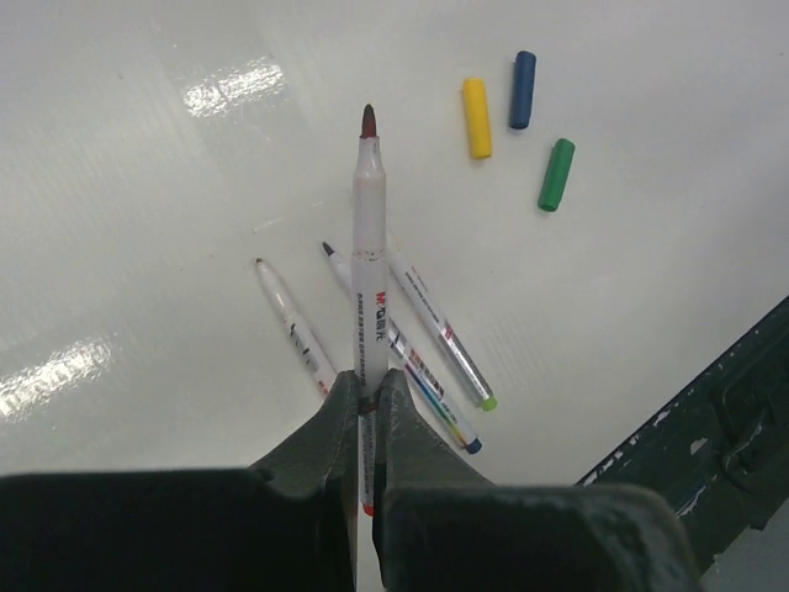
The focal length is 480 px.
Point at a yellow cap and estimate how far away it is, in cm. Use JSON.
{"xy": [476, 117], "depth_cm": 25.8}
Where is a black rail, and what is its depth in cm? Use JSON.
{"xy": [727, 408], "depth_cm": 33.2}
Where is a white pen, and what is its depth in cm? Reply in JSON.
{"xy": [367, 246], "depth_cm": 12.1}
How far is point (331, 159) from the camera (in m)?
0.234
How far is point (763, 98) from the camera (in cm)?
36.6
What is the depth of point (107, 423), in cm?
19.6
